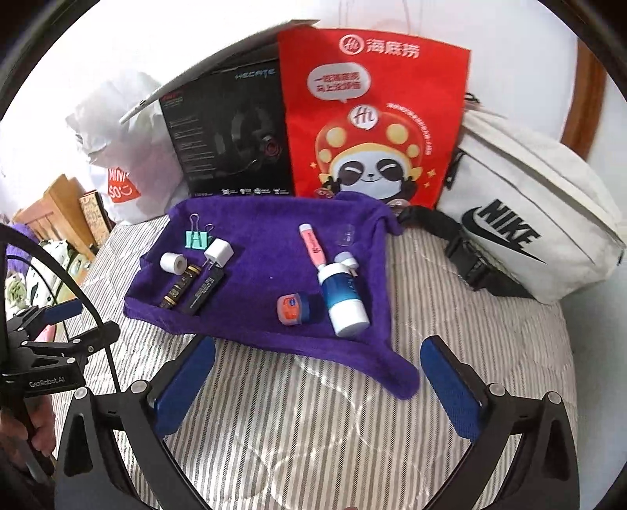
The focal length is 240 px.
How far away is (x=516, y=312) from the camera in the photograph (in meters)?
0.25

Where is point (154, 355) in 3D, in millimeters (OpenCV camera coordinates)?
(-210, 114, 242)

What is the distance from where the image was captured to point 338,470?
0.548 ft

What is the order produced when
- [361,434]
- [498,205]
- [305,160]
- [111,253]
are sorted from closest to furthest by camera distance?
[361,434] → [498,205] → [305,160] → [111,253]

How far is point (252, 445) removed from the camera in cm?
18.4

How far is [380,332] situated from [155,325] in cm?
28.3

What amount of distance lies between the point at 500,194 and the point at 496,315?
0.16m

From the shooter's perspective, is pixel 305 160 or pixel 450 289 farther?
pixel 305 160

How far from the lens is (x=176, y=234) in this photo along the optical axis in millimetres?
340

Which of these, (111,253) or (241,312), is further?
(111,253)

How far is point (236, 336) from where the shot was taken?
9.07 inches

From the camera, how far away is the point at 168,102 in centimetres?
25.5

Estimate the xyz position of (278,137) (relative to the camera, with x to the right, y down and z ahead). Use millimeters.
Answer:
(-58, -186, 309)

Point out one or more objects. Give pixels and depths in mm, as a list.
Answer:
- black stick (204, 290): 280 mm
- white charger plug (220, 253): 299 mm
- mint binder clip (196, 239): 332 mm
- blue-and-white bottle (343, 300): 238 mm
- white roll (173, 262): 291 mm
- small orange tin (291, 310): 250 mm

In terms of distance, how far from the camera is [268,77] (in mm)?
236

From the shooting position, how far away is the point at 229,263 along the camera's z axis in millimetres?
318

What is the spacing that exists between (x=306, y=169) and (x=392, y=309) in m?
0.23

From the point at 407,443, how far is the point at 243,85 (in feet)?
1.51
